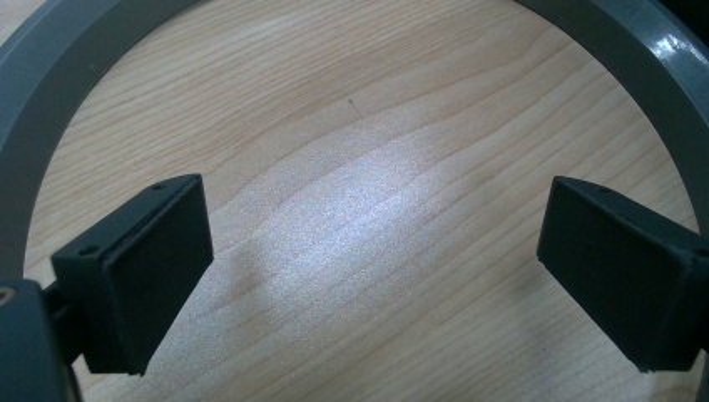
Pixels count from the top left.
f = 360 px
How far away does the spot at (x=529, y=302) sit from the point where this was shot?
Roughly 4.6 in from the viewpoint.
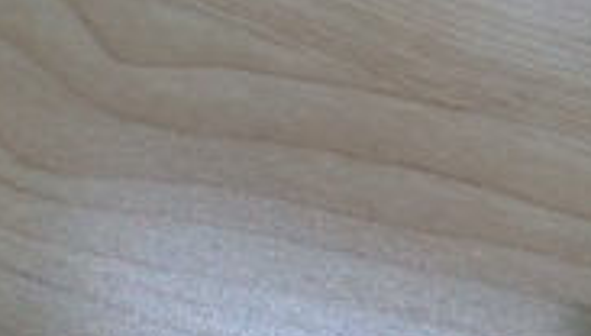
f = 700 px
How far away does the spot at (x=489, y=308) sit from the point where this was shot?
Roughly 4.2 in from the viewpoint.
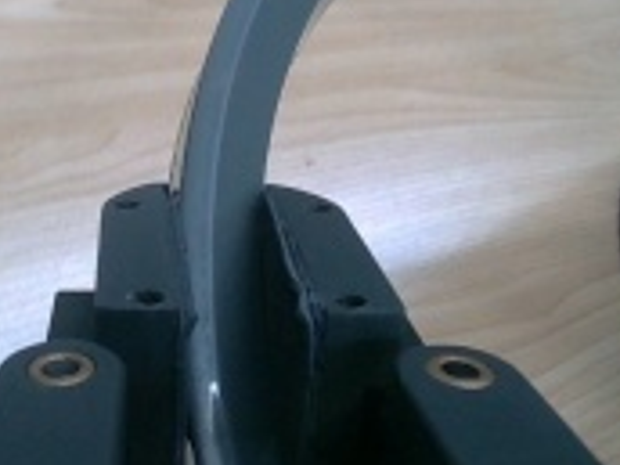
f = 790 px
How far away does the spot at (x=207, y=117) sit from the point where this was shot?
Roughly 4.2 in from the viewpoint.
